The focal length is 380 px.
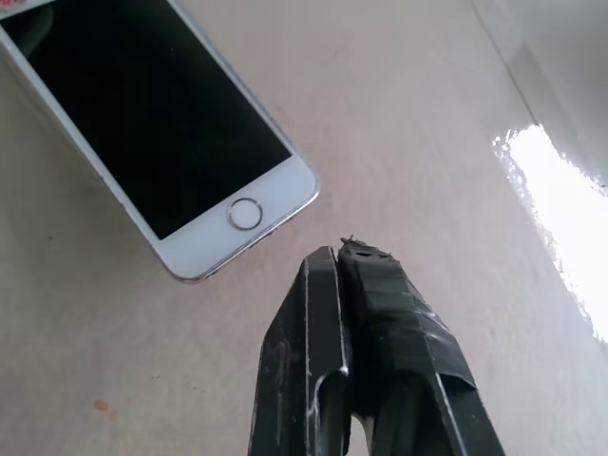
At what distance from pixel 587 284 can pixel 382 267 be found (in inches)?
5.84

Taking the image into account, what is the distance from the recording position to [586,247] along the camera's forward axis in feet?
0.572

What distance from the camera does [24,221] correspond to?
109 mm

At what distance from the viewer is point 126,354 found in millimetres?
111

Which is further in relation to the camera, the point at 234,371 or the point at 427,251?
the point at 427,251

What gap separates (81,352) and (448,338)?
101 millimetres

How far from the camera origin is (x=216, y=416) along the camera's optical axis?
0.115 meters

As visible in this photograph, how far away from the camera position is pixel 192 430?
112mm

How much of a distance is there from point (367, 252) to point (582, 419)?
142 mm

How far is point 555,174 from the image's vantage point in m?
0.180

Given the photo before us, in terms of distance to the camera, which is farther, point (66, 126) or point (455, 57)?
point (455, 57)

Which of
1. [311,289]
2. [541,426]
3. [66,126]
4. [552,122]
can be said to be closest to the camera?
[311,289]

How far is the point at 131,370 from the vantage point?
111 mm

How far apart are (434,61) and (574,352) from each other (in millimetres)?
143

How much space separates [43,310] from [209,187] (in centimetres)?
5.9

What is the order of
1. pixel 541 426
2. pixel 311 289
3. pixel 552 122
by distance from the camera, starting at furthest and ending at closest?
pixel 552 122 > pixel 541 426 > pixel 311 289

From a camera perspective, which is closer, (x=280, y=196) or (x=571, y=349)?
(x=280, y=196)

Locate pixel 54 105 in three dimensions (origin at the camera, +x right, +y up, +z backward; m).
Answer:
(-0.071, 0.036, -0.108)

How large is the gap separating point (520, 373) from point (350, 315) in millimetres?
121

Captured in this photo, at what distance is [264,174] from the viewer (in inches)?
4.72

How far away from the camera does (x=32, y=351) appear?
10.5 cm

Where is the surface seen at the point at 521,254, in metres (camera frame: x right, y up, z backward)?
(0.097, -0.012, -0.162)

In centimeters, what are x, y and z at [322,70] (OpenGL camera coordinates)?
(1.0, 6.3, -15.0)
